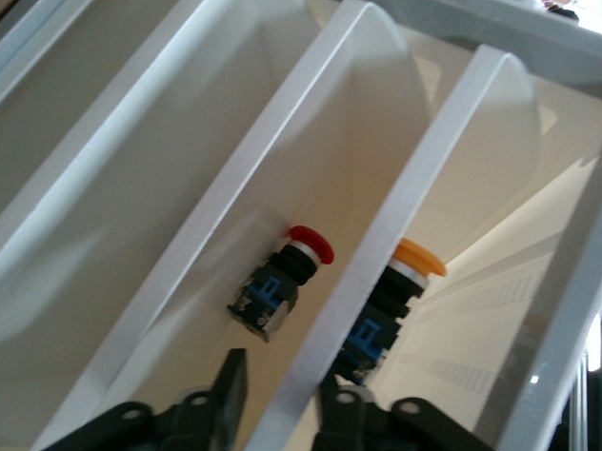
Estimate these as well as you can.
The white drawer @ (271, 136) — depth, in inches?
6.2 in
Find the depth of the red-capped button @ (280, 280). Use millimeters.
256 mm
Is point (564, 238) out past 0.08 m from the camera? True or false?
True
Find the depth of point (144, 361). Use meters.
0.163 m
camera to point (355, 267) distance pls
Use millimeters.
137 mm
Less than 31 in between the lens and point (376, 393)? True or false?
True
